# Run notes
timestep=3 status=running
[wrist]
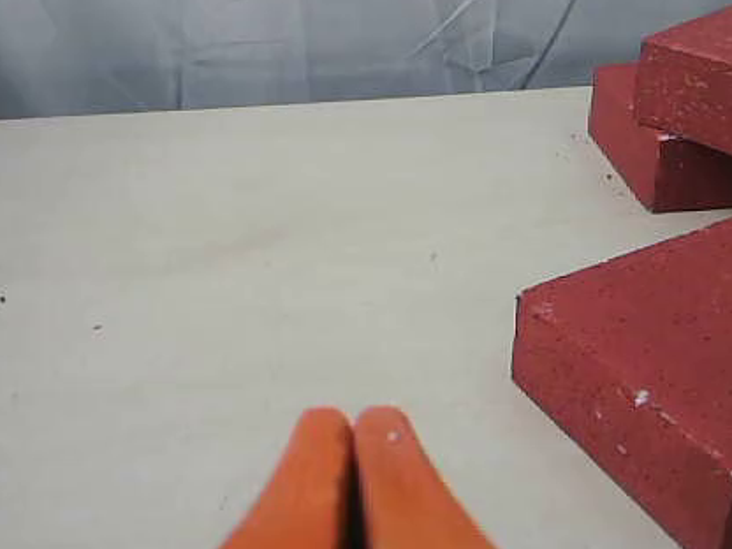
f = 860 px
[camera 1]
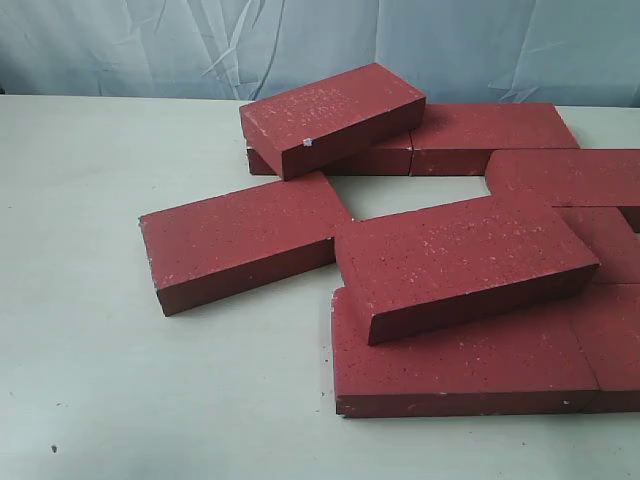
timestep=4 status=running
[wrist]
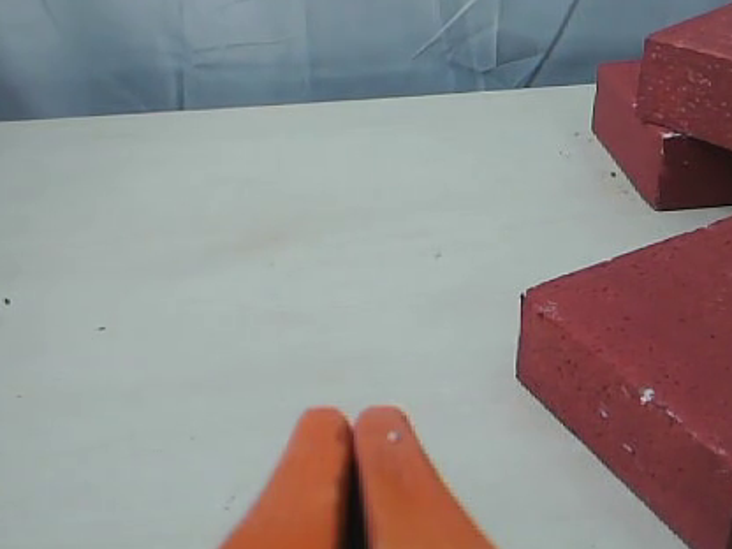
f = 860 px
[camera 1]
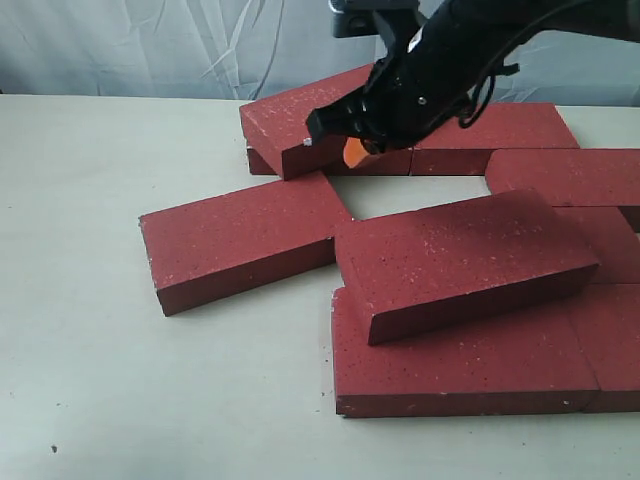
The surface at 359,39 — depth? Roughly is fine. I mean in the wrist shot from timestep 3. about 69 centimeters
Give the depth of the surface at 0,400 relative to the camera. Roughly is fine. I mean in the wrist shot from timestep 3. about 40 centimeters
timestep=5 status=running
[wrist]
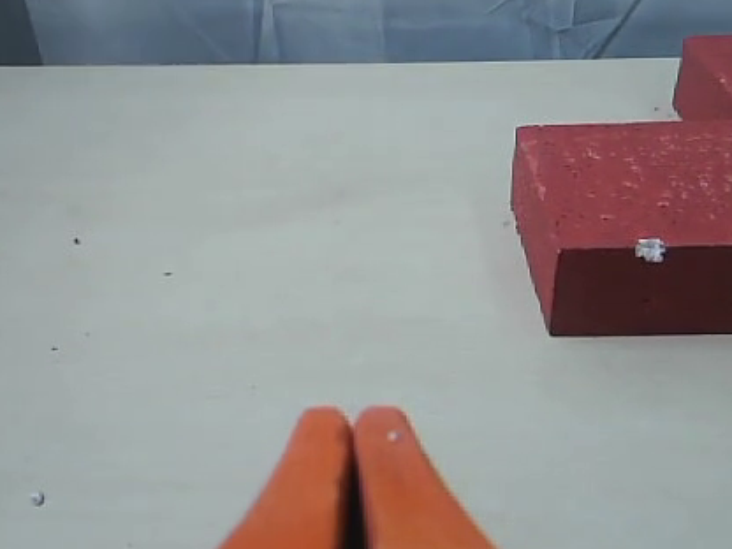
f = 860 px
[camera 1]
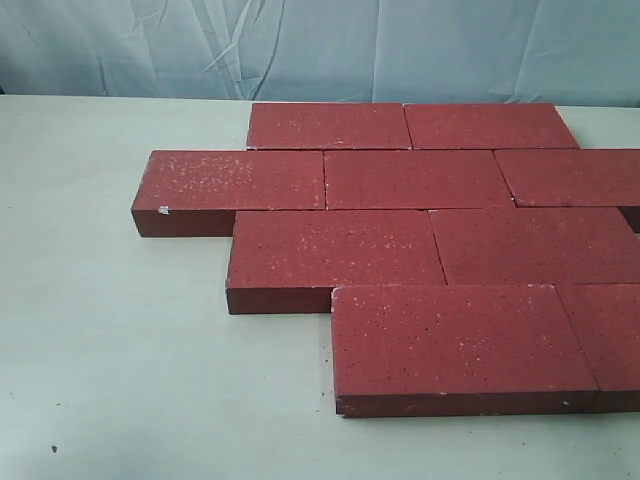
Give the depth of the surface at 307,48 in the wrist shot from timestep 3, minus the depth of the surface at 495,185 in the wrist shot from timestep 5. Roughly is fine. 17 centimeters
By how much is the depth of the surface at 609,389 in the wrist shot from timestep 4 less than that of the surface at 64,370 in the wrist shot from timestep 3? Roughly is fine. 8 centimeters
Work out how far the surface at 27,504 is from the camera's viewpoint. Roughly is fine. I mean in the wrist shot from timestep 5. about 33 centimeters
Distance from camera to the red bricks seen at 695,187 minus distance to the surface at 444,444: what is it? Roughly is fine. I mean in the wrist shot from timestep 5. about 6 centimeters
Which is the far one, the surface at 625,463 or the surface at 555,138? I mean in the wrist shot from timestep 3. the surface at 555,138
